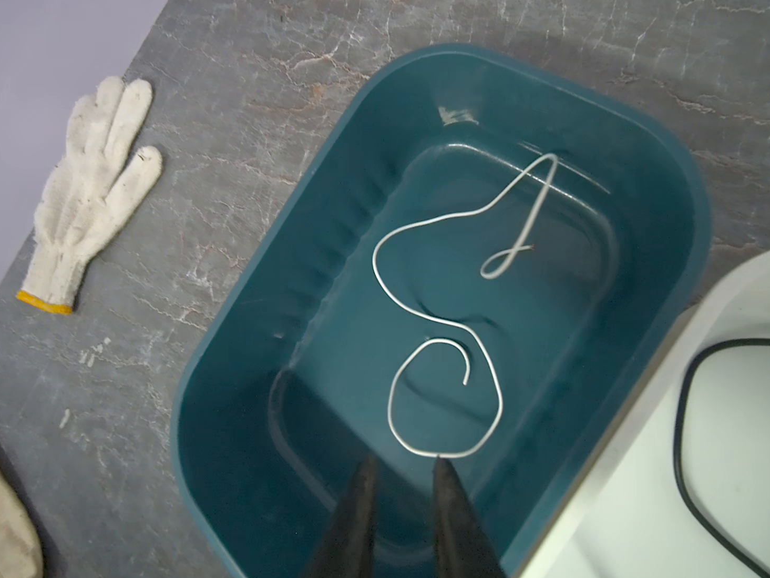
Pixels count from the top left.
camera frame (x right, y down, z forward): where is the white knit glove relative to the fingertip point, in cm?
(-28.0, -11.7, 22.3)
